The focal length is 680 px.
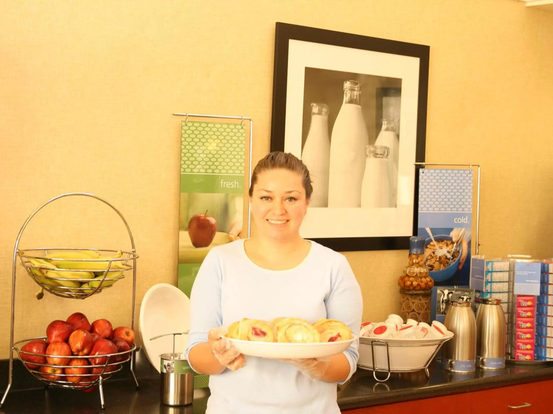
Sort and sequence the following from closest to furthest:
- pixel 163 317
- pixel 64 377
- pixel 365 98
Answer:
pixel 64 377 → pixel 163 317 → pixel 365 98

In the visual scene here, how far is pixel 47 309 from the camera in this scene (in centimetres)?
190

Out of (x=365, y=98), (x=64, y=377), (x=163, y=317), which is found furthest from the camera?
(x=365, y=98)

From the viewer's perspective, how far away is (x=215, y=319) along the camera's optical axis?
1497 millimetres

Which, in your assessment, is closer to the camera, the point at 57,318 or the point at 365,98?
the point at 57,318

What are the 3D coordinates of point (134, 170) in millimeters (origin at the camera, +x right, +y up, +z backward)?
(-423, 110, -2017)

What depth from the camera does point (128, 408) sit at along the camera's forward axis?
5.62 ft

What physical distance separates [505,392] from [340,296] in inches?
37.7

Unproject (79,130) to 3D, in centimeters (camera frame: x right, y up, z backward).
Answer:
(-56, 22, -192)

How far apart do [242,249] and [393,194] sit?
1115 mm

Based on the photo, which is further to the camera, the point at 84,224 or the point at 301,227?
the point at 301,227

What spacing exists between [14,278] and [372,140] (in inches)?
52.8

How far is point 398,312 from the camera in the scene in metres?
2.60

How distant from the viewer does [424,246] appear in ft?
8.56

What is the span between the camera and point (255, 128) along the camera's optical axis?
7.35ft

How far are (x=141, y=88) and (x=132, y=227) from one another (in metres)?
0.42

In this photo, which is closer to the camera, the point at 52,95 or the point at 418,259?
the point at 52,95

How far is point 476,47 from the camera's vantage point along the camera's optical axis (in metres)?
2.72

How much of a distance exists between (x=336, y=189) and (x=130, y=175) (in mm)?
760

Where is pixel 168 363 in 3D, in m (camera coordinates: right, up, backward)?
(-0.28, -0.41, -1.76)

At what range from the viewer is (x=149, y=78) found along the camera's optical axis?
202cm

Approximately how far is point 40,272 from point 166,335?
41 cm

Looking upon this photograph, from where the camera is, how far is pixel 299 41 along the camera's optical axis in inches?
90.1
